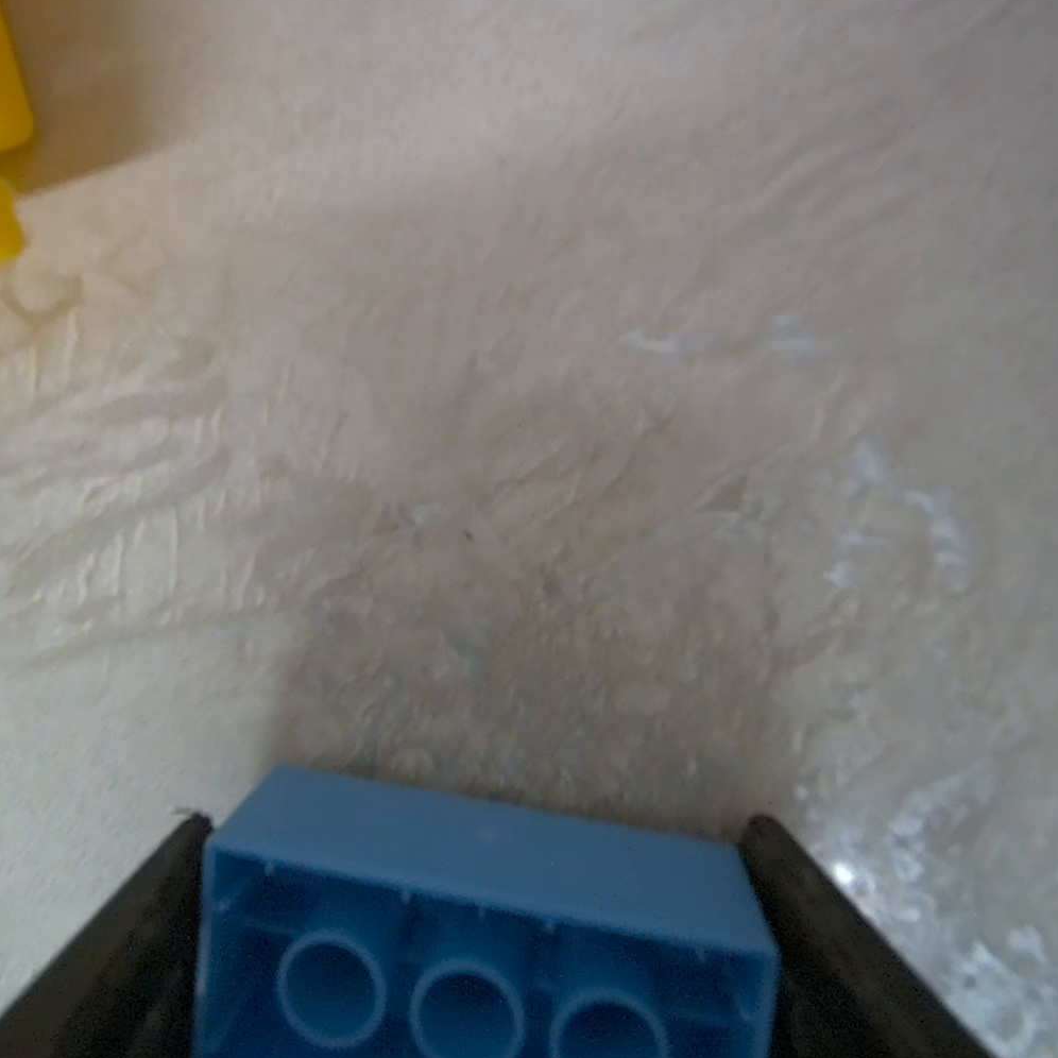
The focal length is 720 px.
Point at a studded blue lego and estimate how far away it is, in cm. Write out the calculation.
Pixel: (460, 957)
Opposite edges: (202, 938), (776, 971)
Size in the image = √((776 − 202)² + (971 − 938)²) = 575 px
Actual size ≈ 6.2 cm
Depth = focal length × actual size ÷ size in the image = 720 × 6.2 ÷ 575 = 7.8 cm
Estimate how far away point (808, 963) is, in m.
0.076
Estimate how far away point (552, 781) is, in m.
0.101
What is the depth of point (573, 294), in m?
0.098
